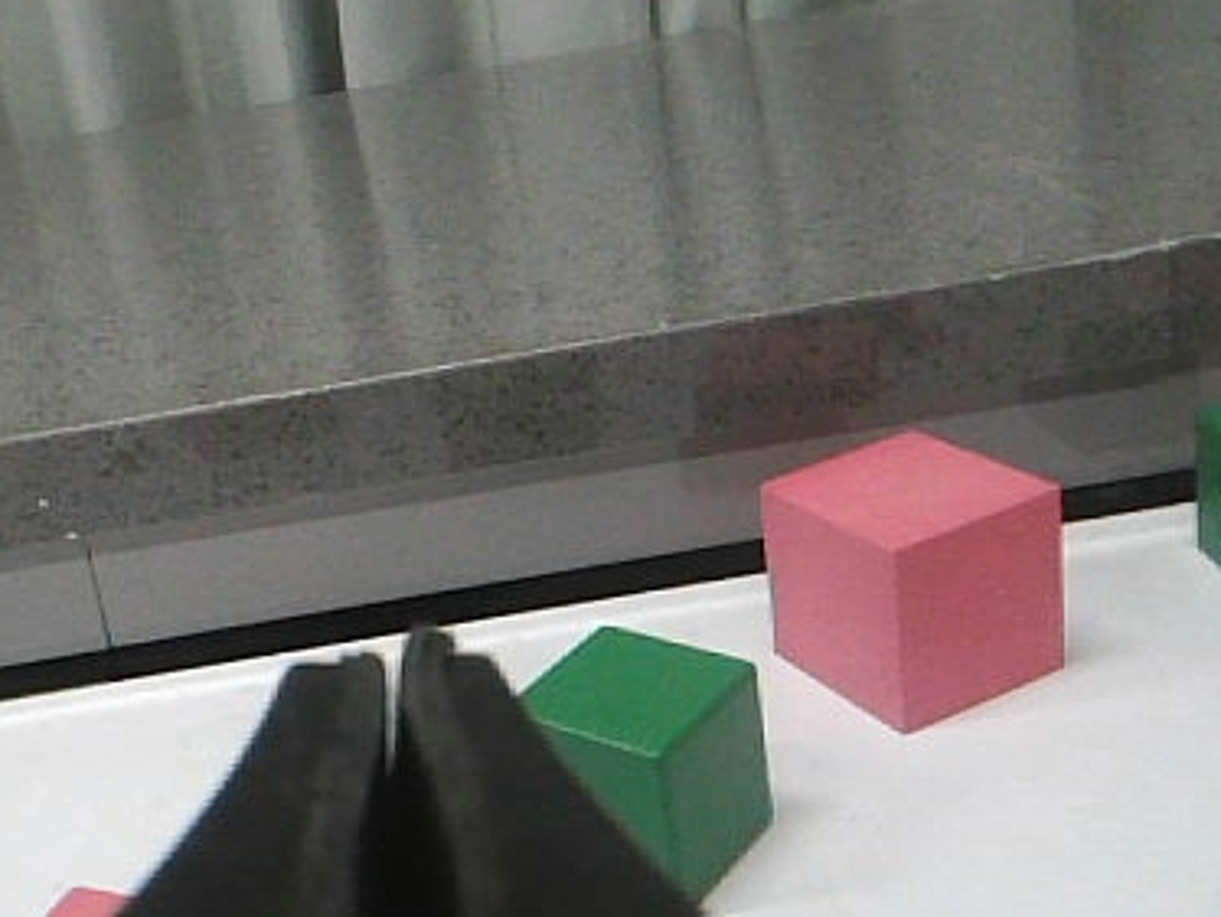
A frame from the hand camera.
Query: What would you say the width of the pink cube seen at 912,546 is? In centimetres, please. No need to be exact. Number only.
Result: 8
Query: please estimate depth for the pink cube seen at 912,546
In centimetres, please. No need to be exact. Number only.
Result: 45
